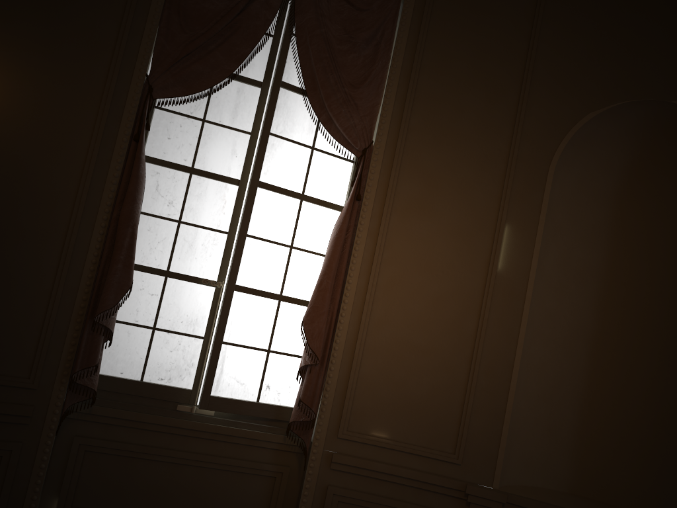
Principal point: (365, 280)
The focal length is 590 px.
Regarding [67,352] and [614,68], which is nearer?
[67,352]

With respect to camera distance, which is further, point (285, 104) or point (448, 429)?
point (285, 104)

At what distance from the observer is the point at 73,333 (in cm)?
298

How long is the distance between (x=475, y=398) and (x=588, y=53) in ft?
6.86

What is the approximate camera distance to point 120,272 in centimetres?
295

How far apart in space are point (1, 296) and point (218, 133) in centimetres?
145

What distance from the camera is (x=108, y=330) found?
9.84 ft

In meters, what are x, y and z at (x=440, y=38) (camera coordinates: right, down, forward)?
(0.45, -1.46, 3.53)

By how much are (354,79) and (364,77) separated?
0.06 metres

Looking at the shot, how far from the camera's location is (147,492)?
329cm

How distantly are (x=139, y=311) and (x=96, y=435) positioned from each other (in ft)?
2.34

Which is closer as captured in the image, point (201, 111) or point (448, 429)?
point (448, 429)

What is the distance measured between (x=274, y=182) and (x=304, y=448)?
1545 mm

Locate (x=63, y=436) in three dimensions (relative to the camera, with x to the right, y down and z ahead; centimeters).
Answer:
(-165, 85, 320)

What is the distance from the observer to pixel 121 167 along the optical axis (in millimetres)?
3086

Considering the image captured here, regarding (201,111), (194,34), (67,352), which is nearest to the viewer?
(67,352)

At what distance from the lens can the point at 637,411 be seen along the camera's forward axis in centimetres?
338

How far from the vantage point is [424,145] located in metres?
3.46

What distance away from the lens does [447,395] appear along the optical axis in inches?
129

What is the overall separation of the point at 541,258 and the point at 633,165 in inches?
34.5

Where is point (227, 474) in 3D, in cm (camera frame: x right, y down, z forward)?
(-80, 112, 341)

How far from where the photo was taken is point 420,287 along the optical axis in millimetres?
3370

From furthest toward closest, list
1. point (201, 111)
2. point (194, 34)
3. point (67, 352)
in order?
1. point (201, 111)
2. point (194, 34)
3. point (67, 352)
